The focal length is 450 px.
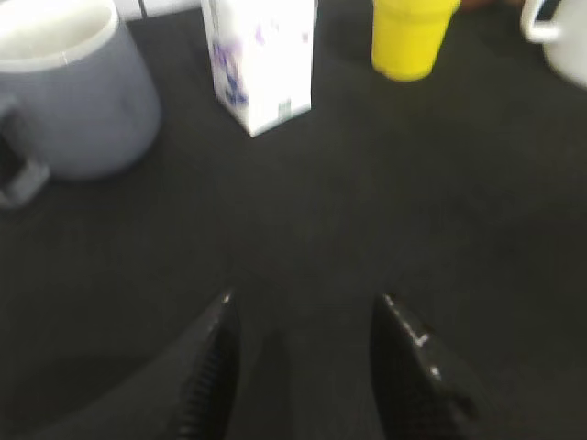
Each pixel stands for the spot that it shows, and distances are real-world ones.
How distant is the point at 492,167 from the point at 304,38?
0.452 ft

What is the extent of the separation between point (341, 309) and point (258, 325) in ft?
0.134

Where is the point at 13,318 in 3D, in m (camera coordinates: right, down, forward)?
(-0.134, 0.054, 0.218)

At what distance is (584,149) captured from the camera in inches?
11.13

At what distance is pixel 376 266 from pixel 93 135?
0.167 metres

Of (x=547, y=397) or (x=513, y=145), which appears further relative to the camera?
(x=513, y=145)

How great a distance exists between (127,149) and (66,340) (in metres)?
0.110

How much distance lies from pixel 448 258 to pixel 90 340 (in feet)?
0.589

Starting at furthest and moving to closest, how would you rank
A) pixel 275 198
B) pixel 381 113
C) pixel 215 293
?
pixel 381 113, pixel 275 198, pixel 215 293

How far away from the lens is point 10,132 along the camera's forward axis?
23.6 centimetres

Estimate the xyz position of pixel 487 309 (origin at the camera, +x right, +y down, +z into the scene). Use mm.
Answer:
(93, 50, 218)

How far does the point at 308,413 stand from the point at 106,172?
0.175 m

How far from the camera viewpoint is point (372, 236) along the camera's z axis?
0.244 m

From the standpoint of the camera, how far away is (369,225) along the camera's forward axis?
0.816ft

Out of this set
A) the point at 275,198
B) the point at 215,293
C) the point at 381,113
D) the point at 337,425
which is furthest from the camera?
the point at 381,113

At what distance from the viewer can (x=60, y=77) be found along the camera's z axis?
21.9 centimetres

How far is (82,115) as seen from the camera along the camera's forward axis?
235 mm

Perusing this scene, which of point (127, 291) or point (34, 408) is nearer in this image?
point (34, 408)

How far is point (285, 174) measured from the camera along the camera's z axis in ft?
0.898

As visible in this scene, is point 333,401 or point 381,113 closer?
point 333,401

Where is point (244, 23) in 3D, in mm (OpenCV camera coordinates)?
(-26, -98, 245)

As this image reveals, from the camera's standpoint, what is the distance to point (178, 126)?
0.993 ft

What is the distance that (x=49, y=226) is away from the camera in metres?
0.252
